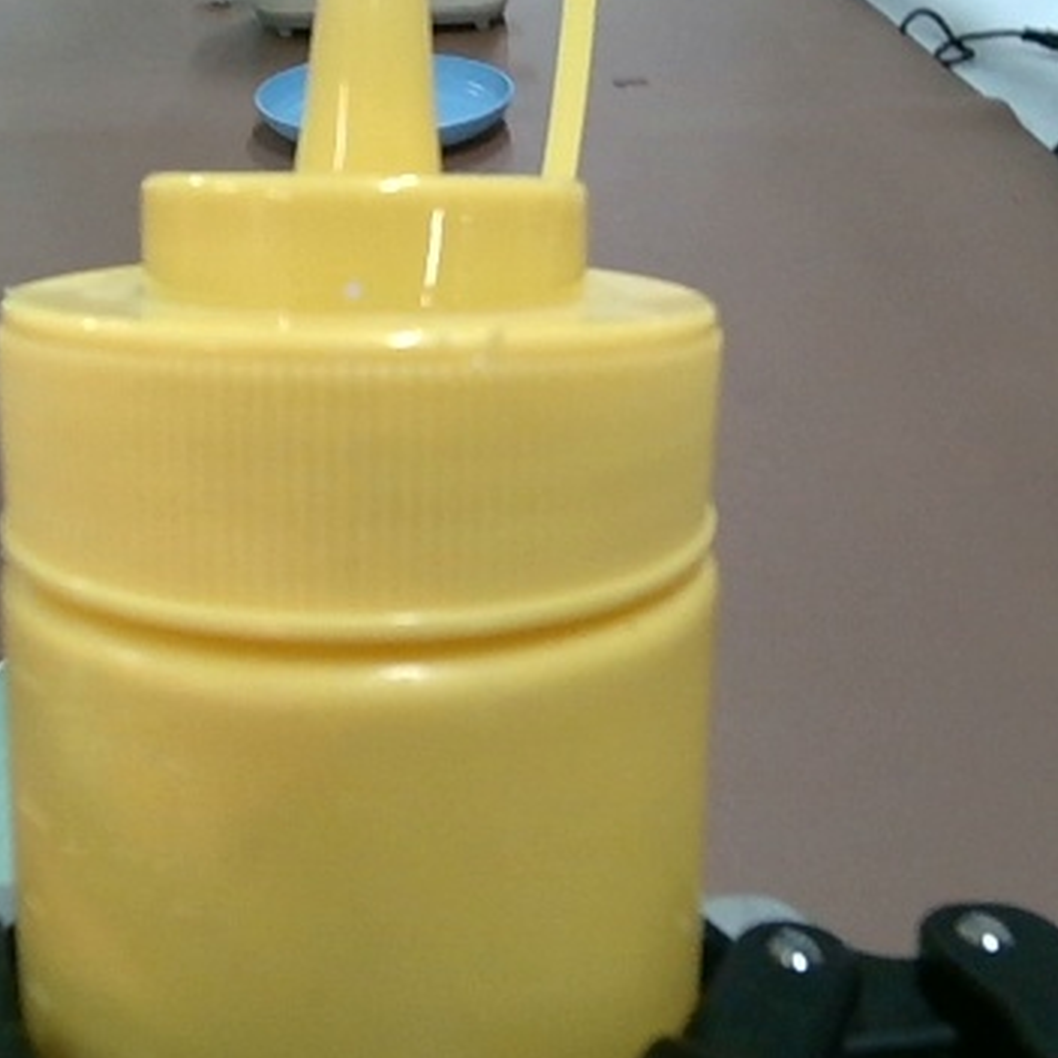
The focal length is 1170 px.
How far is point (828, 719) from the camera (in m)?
0.389
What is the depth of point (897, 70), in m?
1.003
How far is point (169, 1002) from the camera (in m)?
0.084
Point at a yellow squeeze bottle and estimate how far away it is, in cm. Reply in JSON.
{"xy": [359, 599], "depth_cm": 7.7}
